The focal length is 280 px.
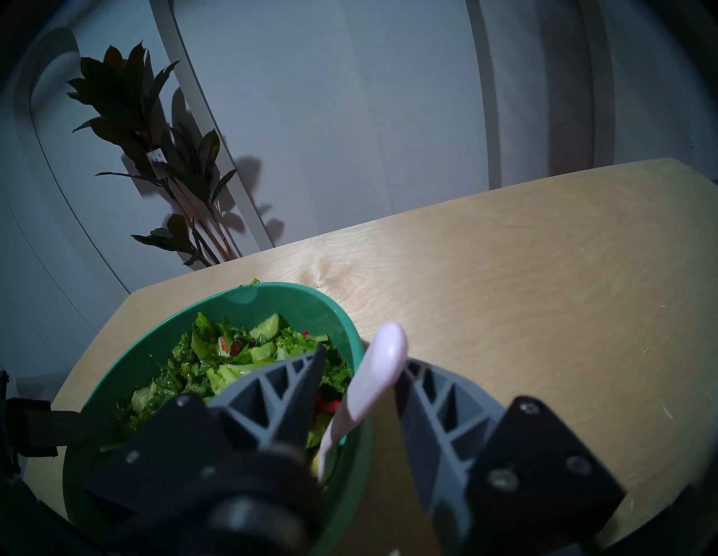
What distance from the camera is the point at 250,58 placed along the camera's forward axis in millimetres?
1157

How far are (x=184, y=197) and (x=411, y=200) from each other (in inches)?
44.31

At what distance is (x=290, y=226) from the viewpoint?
1679mm

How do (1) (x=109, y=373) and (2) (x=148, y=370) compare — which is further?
(2) (x=148, y=370)

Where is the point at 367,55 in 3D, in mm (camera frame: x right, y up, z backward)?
(57, 1052, -1163)

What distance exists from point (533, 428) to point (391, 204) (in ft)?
5.13

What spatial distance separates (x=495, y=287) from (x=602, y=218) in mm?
196

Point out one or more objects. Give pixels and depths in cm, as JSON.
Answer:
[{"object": "pink spoon", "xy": [373, 383], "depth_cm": 8.0}]

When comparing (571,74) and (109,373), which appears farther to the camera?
(571,74)

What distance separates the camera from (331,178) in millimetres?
1515

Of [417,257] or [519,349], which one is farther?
[417,257]

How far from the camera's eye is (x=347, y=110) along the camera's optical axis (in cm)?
131.3

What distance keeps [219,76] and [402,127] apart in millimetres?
950

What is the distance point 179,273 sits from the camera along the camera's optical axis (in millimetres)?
1831

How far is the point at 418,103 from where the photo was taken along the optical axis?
1.14m

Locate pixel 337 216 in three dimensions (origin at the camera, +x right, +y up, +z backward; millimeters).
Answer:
(-105, 375, -1644)

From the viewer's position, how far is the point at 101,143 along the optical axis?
50.74 inches

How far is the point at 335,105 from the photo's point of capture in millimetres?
1297
